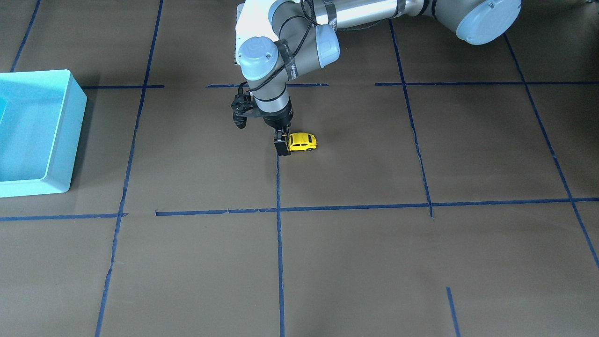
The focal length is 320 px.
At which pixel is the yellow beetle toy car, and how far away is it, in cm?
(297, 141), 87.3 cm
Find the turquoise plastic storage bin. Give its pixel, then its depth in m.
(42, 112), 0.917 m
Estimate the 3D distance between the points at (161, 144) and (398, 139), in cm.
66.8
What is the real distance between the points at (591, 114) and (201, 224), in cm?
121.6
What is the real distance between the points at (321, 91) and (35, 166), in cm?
80.7
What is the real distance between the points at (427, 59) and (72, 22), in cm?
117.4
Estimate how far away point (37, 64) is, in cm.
98.2
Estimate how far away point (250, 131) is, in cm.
92.7
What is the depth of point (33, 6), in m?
1.072
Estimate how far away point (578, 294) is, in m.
0.781
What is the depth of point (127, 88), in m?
0.967
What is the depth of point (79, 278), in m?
0.748
